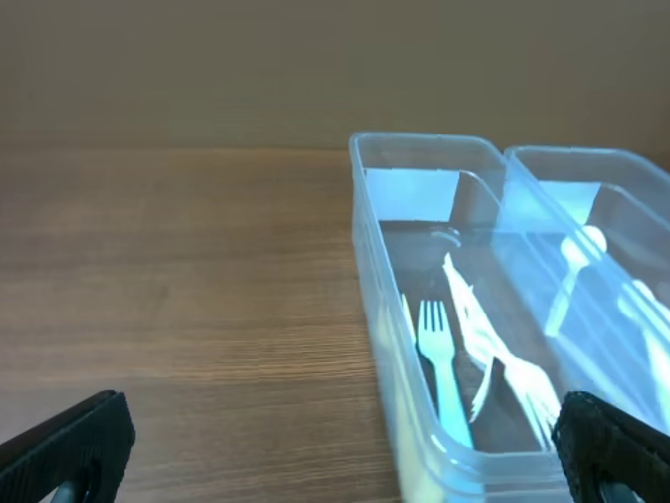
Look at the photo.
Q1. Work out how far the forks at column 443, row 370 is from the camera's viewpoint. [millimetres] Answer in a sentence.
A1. The camera is separated from the forks at column 443, row 370 by 316 mm.

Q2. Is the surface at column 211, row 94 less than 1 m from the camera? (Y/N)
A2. Y

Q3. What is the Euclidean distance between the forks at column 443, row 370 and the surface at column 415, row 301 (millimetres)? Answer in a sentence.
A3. distance from the forks at column 443, row 370 to the surface at column 415, row 301 is roughly 74 mm

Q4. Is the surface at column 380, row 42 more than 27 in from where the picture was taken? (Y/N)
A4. N

